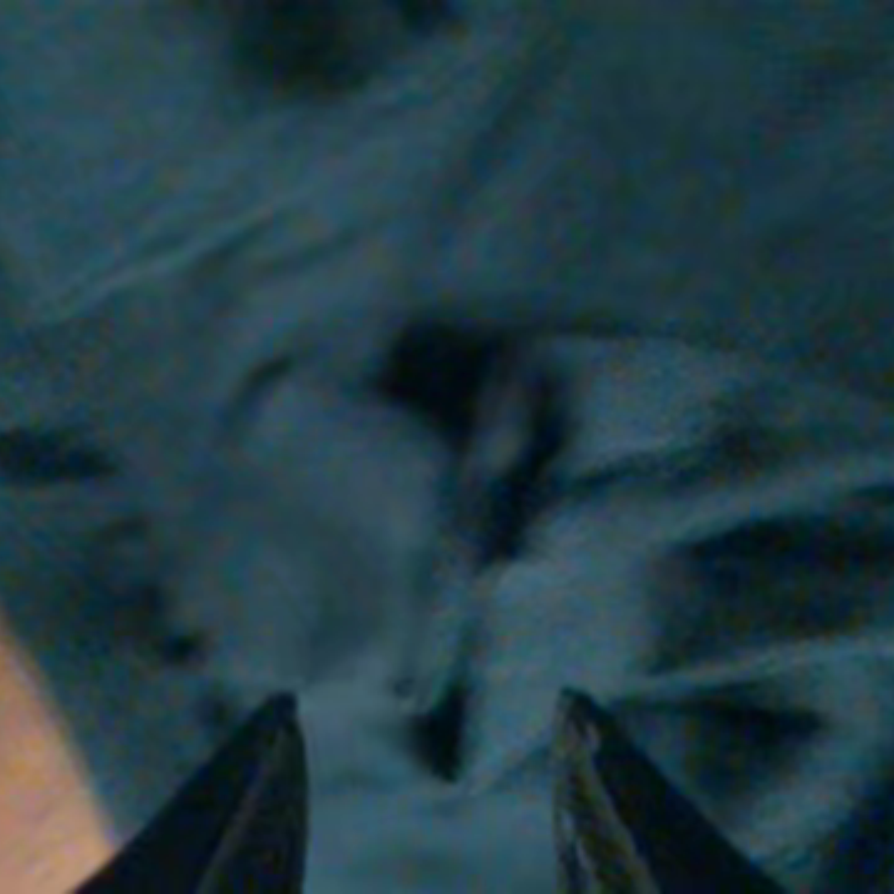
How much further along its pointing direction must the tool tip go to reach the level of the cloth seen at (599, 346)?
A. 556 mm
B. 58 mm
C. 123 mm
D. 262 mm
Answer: B
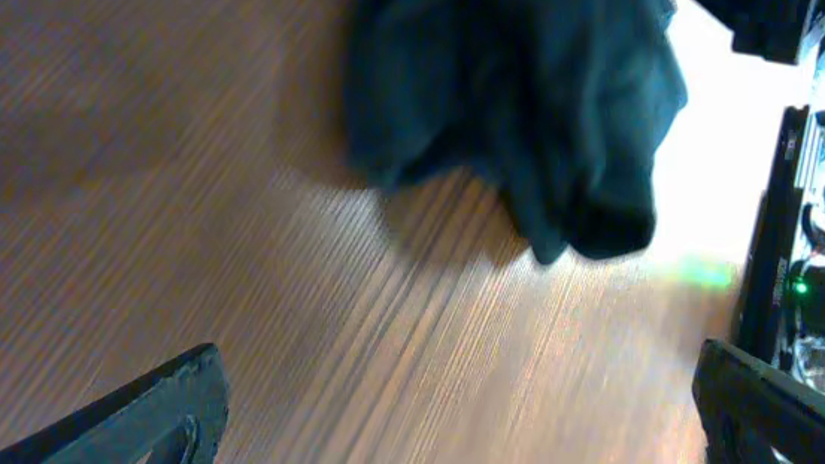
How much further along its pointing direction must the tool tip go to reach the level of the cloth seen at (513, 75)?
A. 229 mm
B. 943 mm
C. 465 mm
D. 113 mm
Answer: D
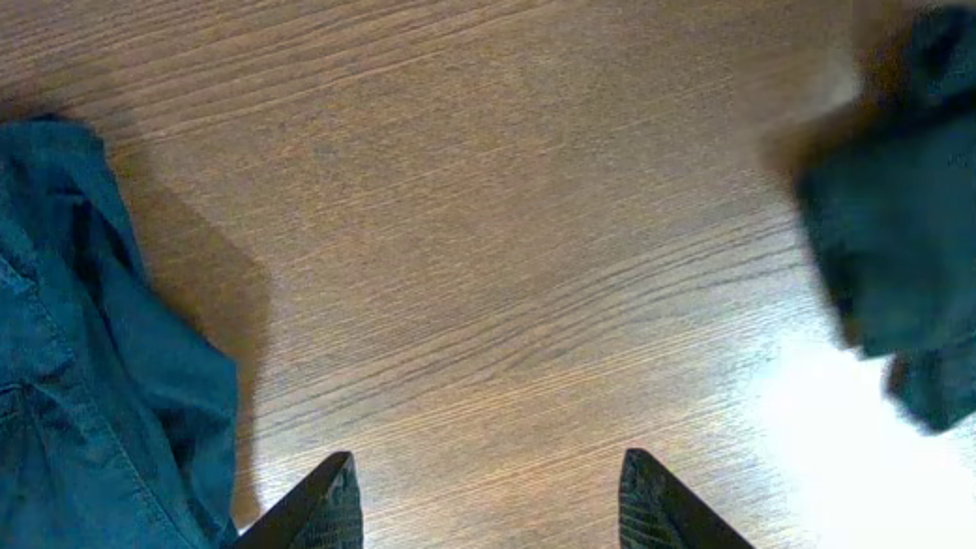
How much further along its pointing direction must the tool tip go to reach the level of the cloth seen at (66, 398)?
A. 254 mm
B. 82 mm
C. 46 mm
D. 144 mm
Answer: D
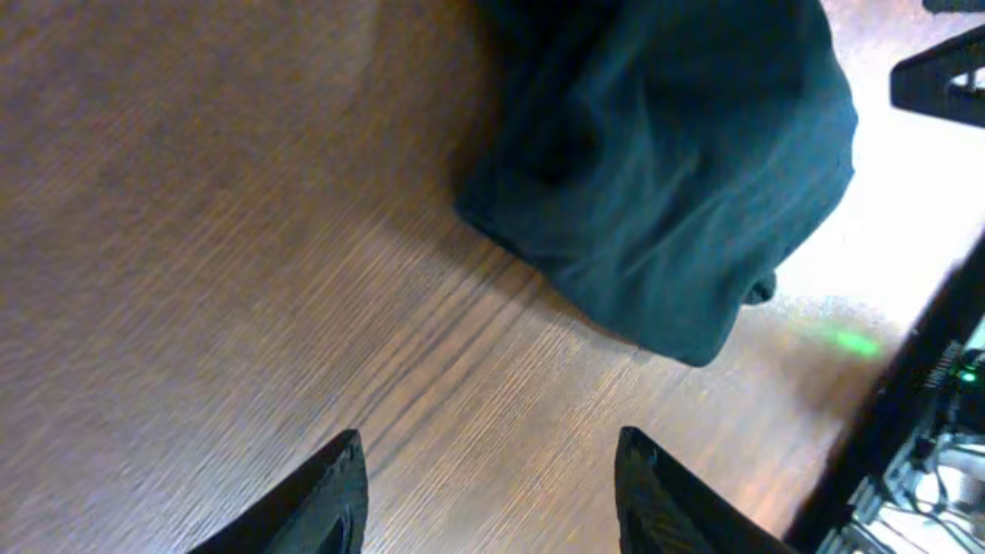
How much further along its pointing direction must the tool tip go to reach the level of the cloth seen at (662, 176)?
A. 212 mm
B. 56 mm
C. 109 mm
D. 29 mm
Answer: C
